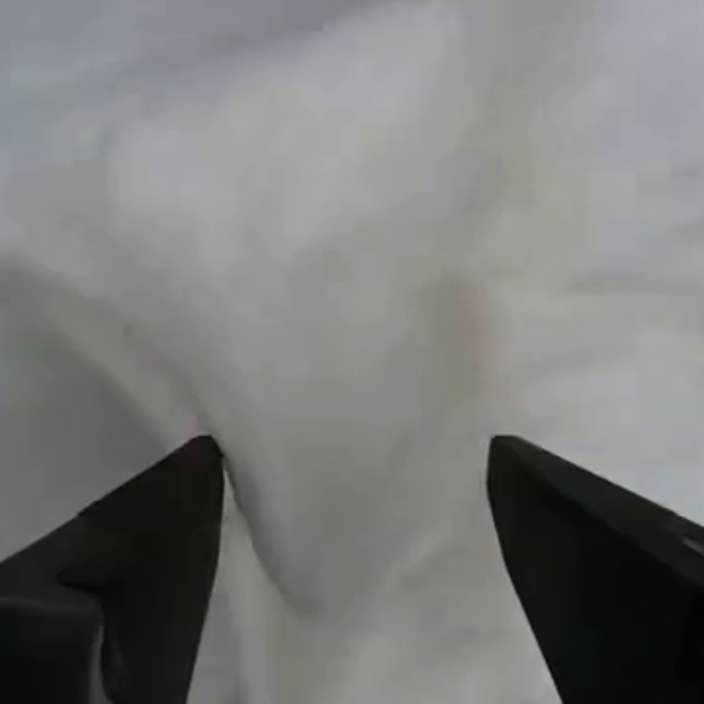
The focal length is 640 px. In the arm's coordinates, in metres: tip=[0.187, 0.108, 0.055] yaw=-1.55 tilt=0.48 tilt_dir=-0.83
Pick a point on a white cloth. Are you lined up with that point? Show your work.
White cloth: at (339, 392)
Spot straight below the gripper: (265, 429)
Offset right in the image ≈ 0.019 m
Offset up in the image ≈ 0.009 m
Image right, in the arm's axes = (cos(yaw), sin(yaw)) = (cos(-1.55), sin(-1.55)) = (0.021, -1.000)
Image up, in the arm's axes = (-sin(yaw), cos(yaw)) = (1.000, 0.021)
Move = offset right · image right + offset up · image up = 0.019 · (0.021, -1.000) + 0.009 · (1.000, 0.021) = (0.009, -0.019) m
Target = tip + move = (0.187, 0.108) + (0.009, -0.019) = (0.196, 0.089) m
Length of the move = √(0.009² + (-0.019)²) = 0.021 m
Lined up (within 0.02 m)? 0.021 ≥ 0.02, so no
